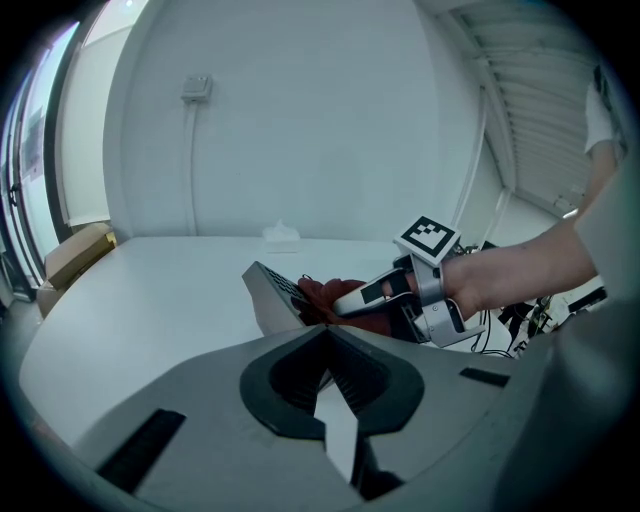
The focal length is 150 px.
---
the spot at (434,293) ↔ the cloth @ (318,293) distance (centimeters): 14.7
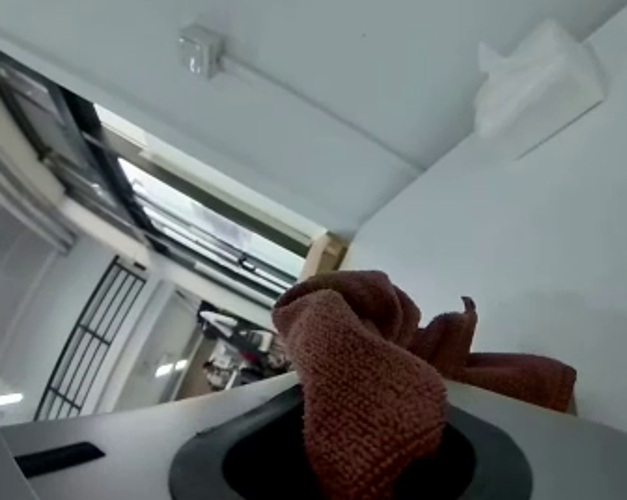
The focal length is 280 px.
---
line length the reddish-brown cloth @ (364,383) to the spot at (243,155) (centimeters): 71.5
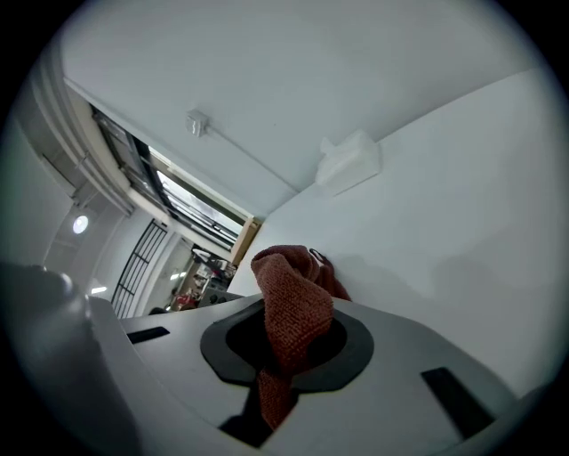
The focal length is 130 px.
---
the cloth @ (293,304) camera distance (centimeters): 6.9
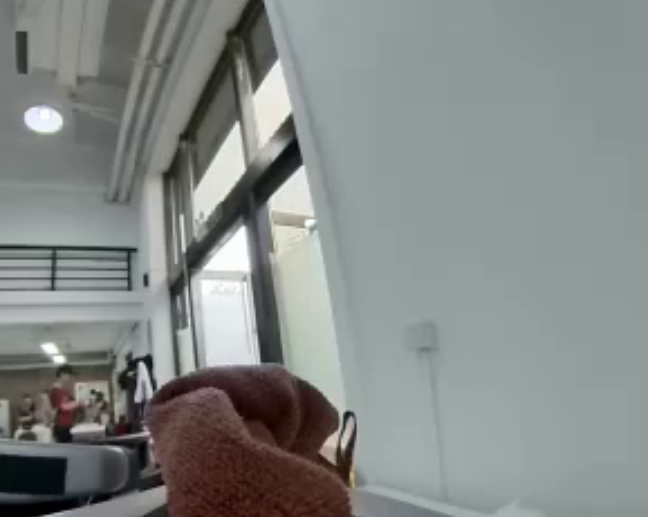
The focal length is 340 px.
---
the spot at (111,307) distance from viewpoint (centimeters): 425.9
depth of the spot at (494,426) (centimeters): 80.2
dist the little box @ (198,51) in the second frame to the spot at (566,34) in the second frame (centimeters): 57.1
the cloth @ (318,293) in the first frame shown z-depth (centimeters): 21.4
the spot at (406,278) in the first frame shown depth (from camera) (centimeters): 16.5
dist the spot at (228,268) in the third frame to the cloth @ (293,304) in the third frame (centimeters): 395.8
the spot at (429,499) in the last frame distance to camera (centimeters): 88.1
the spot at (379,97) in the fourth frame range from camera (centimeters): 122.6
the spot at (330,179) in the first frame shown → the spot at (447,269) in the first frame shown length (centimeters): 53.4
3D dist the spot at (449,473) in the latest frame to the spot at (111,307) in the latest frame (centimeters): 484.8
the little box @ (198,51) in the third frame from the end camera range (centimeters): 45.8
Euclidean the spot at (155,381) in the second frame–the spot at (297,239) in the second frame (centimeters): 420.2
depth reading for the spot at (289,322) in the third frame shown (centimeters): 6.2
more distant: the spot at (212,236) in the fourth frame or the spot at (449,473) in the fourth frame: spot at (212,236) in the fourth frame
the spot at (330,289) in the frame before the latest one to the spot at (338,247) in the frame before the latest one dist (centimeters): 6.3
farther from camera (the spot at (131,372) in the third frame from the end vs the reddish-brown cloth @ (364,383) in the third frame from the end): spot at (131,372) in the third frame from the end
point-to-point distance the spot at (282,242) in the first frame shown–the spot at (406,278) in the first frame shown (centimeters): 32.6
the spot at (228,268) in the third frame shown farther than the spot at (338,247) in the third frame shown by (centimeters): 330.8
